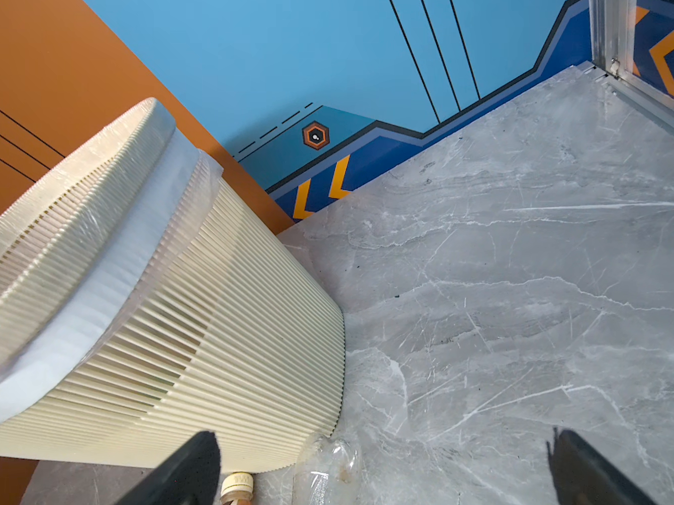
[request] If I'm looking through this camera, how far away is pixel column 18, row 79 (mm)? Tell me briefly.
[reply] The depth at pixel column 18, row 79 is 507 millimeters.
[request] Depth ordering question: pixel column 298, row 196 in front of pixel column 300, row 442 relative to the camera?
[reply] No.
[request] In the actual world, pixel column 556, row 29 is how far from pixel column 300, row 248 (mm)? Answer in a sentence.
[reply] Pixel column 556, row 29 and pixel column 300, row 248 are 515 millimeters apart.
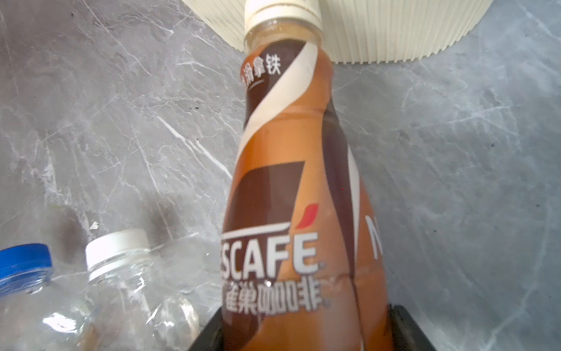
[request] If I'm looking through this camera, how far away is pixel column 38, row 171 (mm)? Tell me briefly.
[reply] The depth at pixel column 38, row 171 is 259 millimeters.
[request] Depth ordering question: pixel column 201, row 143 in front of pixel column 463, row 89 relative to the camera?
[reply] No.
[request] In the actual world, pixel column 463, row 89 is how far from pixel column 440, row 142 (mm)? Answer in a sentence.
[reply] Pixel column 463, row 89 and pixel column 440, row 142 are 32 millimeters apart.
